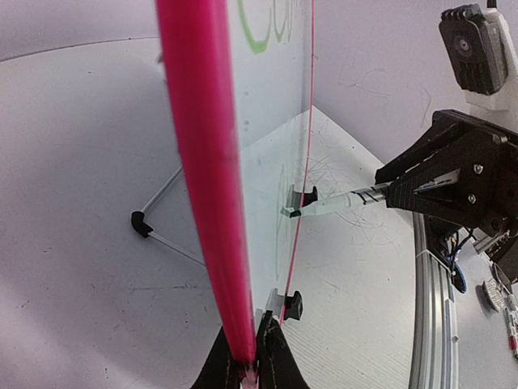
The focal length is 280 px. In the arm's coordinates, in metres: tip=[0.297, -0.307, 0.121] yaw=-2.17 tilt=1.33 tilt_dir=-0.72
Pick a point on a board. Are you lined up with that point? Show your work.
Board: pixel (213, 52)
Where the gripper would land if lowered vertically: (178, 373)
Offset right in the image: about -0.045 m, ignoring height (the point only appears right of the landing spot because of the viewpoint)
Offset up in the image: about -0.004 m
Image right, in the arm's axes = (cos(yaw), sin(yaw)) = (cos(-2.17), sin(-2.17)) = (-0.564, -0.826)
Image up, in the arm's axes = (-sin(yaw), cos(yaw)) = (0.826, -0.564)
Move = offset right * image right + offset up * image up = -0.045 * (-0.564, -0.826) + (-0.004) * (0.826, -0.564) = (0.022, 0.039) m
Goal = tip + move = (0.297, -0.307) + (0.022, 0.039) = (0.319, -0.268) m
Length of the move = sqrt(0.022^2 + 0.039^2) = 0.045 m
Lined up (within 0.02 m)? 0.045 >= 0.02, so no
